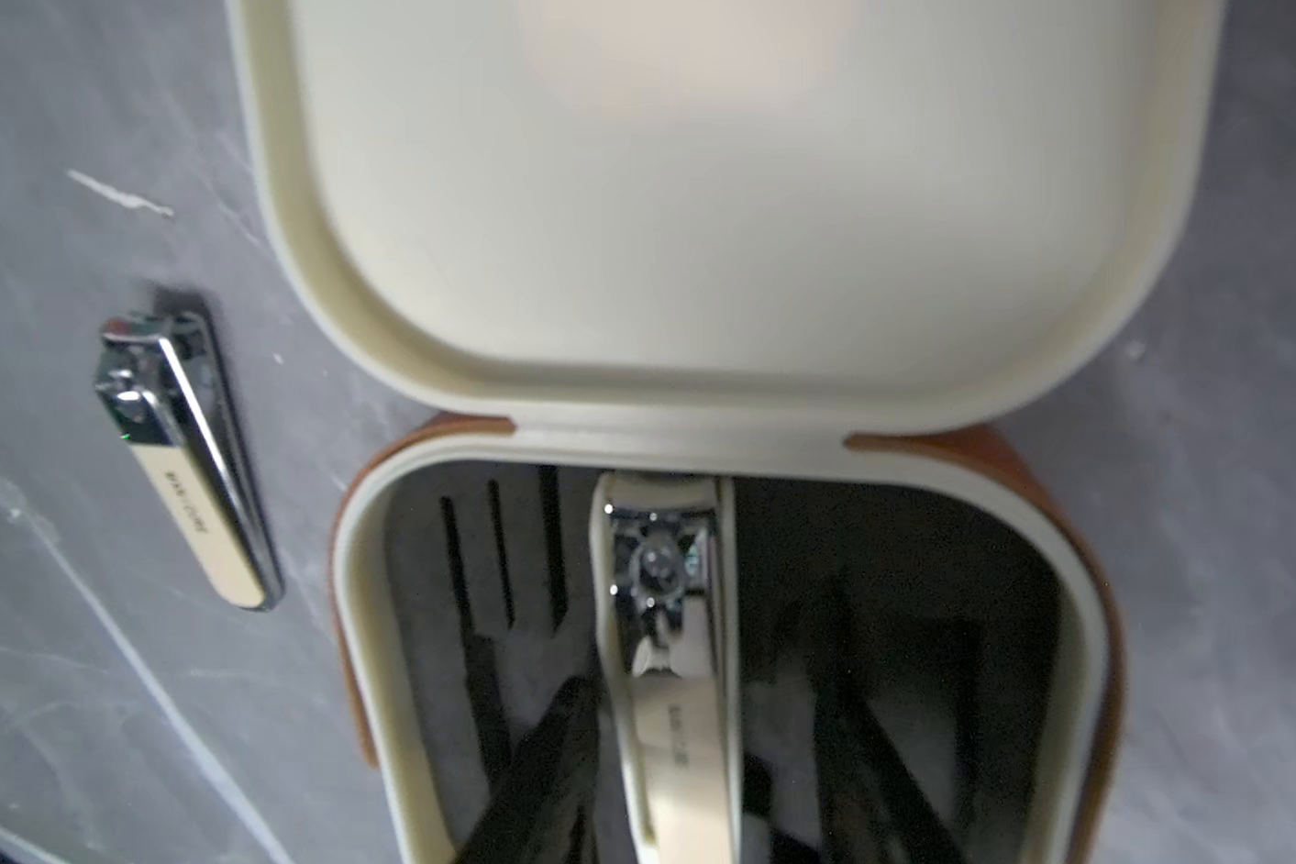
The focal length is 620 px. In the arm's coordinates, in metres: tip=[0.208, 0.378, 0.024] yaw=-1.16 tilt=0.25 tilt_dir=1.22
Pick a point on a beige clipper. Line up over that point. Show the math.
Beige clipper: at (685, 775)
Spot straight below the gripper: (673, 718)
Error right in the image ≈ 0.002 m
Error up in the image ≈ -0.010 m
Image right, in the arm's axes = (cos(yaw), sin(yaw)) = (cos(-1.16), sin(-1.16)) = (0.399, -0.917)
Image up, in the arm's axes = (-sin(yaw), cos(yaw)) = (0.917, 0.399)
Move = error right × image right + error up × image up = 0.002 × (0.399, -0.917) + (-0.010) × (0.917, 0.399) = (-0.008, -0.006) m
New position = tip + move = (0.208, 0.378) + (-0.008, -0.006) = (0.200, 0.372) m
Length of the move = √((-0.008)² + (-0.006)²) = 0.010 m
Lined up to begin with (within 0.02 m)? 0.010 < 0.02, so yes
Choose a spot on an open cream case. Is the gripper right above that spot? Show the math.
Open cream case: at (732, 109)
Spot straight below the gripper: (673, 718)
Error right in the image ≈ 0.005 m
Error up in the image ≈ 0.083 m
Image right, in the arm's axes = (cos(yaw), sin(yaw)) = (cos(-1.16), sin(-1.16)) = (0.399, -0.917)
Image up, in the arm's axes = (-sin(yaw), cos(yaw)) = (0.917, 0.399)
Move = error right × image right + error up × image up = 0.005 × (0.399, -0.917) + 0.083 × (0.917, 0.399) = (0.078, 0.029) m
New position = tip + move = (0.208, 0.378) + (0.078, 0.029) = (0.286, 0.407) m
Length of the move = √(0.078² + 0.029²) = 0.083 m
Lined up (within 0.02 m)? 0.083 ≥ 0.02, so no
